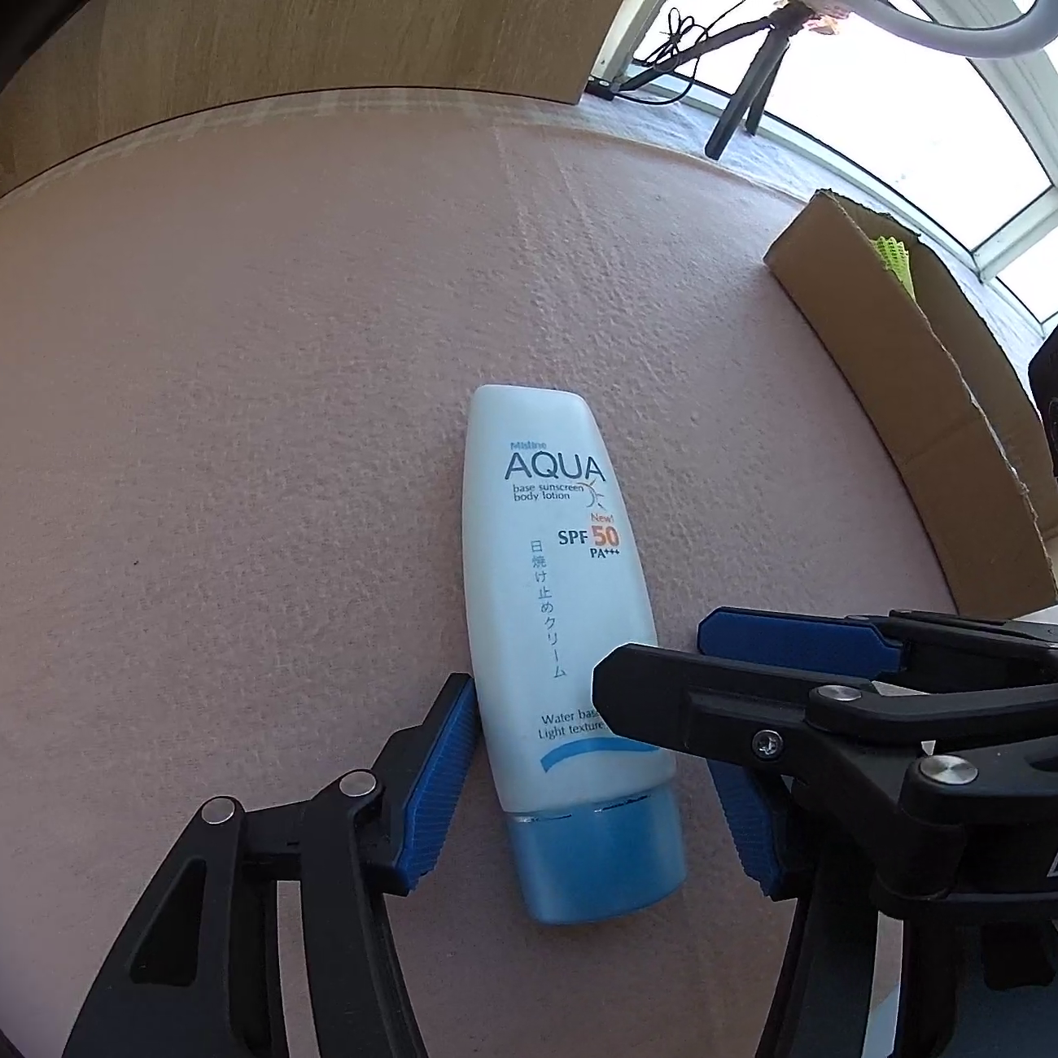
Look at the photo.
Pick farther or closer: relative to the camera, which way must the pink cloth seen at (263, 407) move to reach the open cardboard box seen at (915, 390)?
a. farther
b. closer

a

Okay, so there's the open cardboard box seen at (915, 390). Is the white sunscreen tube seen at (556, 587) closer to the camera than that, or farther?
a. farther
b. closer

b

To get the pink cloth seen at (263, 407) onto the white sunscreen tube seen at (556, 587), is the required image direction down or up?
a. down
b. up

a

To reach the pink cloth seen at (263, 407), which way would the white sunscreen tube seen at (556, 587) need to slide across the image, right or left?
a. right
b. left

b

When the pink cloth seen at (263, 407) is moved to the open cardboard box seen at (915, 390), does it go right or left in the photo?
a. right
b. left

a

